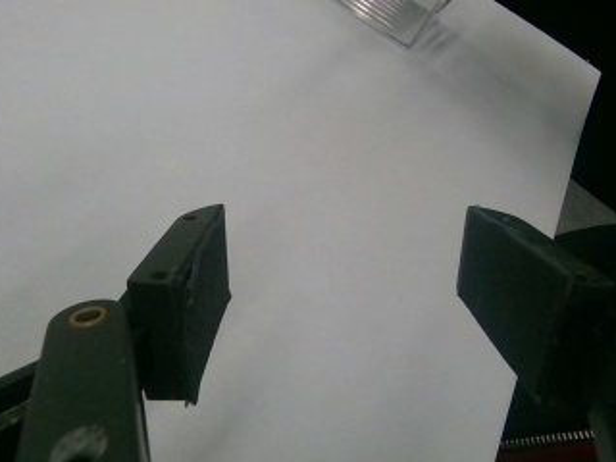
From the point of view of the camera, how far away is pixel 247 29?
0.945 ft

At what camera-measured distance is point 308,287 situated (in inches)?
7.55

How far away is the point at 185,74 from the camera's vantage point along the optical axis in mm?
242

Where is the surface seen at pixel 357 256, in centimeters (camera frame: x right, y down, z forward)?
(2.5, 1.3, 21.2)

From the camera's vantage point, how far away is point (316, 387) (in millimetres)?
168

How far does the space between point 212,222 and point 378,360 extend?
0.119 m

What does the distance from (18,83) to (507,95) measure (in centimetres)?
36.3

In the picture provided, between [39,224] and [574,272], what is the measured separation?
18.0cm

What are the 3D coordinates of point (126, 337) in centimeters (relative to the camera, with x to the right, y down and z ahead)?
(-2.8, 1.7, 6.4)

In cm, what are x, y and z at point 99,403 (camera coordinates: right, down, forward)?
(-2.6, 2.2, 5.2)

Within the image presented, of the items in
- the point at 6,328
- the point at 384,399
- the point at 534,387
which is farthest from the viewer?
the point at 384,399

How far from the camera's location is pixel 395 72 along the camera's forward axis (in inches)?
12.78

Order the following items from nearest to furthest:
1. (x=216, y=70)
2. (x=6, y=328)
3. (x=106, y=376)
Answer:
(x=106, y=376)
(x=6, y=328)
(x=216, y=70)

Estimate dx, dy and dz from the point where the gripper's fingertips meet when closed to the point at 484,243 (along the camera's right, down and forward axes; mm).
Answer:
(32, -4, -16)

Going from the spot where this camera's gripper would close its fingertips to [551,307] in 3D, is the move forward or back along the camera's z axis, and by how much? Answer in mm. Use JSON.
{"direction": "back", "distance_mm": 39}

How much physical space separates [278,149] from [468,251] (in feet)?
0.492

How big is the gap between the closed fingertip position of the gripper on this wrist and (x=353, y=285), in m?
0.092

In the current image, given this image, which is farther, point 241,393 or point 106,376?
point 241,393

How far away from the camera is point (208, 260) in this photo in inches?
3.48

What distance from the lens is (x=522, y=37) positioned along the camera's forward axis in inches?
18.01

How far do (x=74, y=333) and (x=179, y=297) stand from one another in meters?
0.017

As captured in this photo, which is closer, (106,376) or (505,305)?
(106,376)

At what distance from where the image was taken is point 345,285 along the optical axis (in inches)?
7.86

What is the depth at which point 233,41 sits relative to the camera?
0.276 meters

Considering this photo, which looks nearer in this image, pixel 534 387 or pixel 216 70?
pixel 534 387

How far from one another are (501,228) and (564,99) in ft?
1.305

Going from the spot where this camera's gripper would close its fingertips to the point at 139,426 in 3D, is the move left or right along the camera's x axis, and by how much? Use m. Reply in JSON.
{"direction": "left", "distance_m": 0.029}
